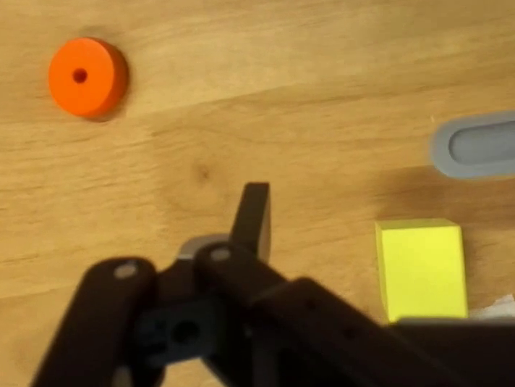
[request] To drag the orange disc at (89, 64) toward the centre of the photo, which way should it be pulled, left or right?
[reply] right
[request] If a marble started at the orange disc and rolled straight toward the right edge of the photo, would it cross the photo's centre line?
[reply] yes
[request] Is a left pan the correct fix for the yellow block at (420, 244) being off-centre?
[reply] no
